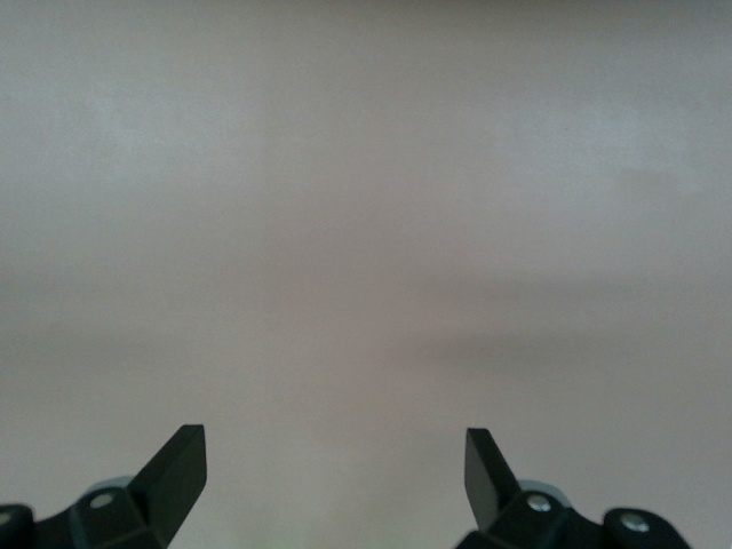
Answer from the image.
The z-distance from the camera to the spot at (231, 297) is 0.575m.
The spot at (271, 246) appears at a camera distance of 0.565m.
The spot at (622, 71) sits 0.548m from the camera.
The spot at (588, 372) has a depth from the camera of 0.622m.
